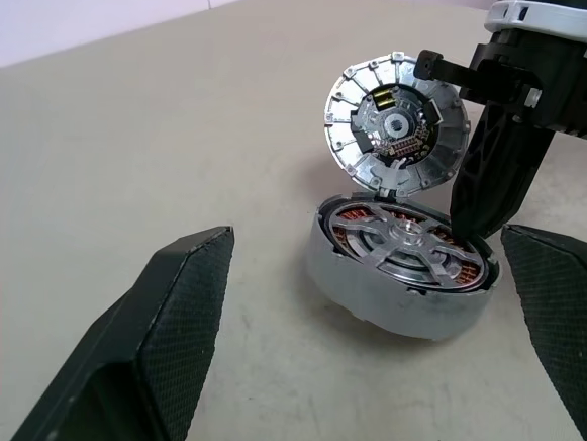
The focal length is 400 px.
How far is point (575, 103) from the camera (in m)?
0.165
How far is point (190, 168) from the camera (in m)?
0.297
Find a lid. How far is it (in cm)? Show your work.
Pixel: (396, 125)
Endpoints: (330, 148), (461, 104)
Span in the image = √((461 − 330)² + (148 − 104)²) = 138 px
Physical span ≈ 7.4 cm
Distance = focal length × physical span / span in the image = 400 × 7.4 / 138 = 21.4 cm
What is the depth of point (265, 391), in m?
0.168
